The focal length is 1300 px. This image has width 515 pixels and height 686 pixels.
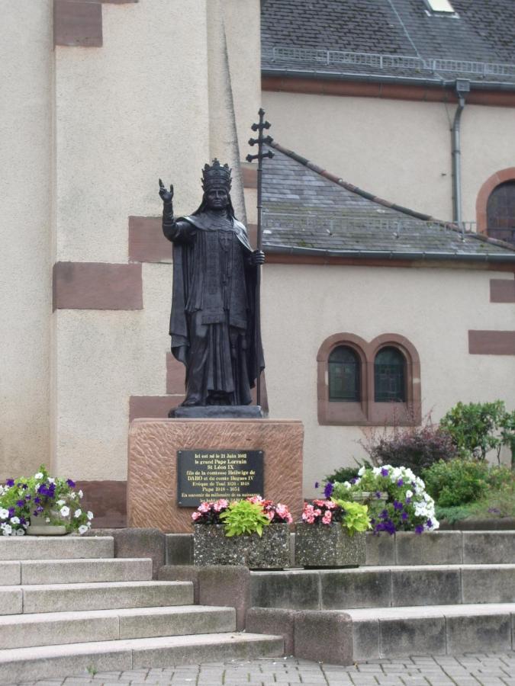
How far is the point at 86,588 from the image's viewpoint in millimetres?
9844

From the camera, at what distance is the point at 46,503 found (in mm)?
11672

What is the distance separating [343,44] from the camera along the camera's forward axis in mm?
24594

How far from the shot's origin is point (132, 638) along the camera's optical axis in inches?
368

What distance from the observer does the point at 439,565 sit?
11469 millimetres

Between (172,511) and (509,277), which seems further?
(509,277)

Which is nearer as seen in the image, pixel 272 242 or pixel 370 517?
pixel 370 517

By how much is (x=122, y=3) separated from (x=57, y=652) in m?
9.17

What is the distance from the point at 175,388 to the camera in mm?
14812

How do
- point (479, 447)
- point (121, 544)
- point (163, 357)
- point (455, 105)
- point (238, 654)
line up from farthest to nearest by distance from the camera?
point (455, 105), point (479, 447), point (163, 357), point (121, 544), point (238, 654)

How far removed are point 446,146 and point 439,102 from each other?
859 millimetres

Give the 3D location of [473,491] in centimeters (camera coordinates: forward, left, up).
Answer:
(1495, -247, -170)

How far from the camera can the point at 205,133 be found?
50.6 feet

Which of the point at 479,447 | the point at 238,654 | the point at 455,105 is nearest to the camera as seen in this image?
the point at 238,654

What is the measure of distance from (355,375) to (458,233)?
2.92 meters

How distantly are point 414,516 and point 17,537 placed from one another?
140 inches

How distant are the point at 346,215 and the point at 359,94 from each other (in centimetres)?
385

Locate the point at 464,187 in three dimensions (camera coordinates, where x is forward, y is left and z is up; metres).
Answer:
(24.03, -3.81, 2.87)

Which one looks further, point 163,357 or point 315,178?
point 315,178

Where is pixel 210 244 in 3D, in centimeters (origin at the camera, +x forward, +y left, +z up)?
(1222, 44, 93)

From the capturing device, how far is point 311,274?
20.2 m

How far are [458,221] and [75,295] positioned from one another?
10659mm

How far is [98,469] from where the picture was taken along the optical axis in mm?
14438
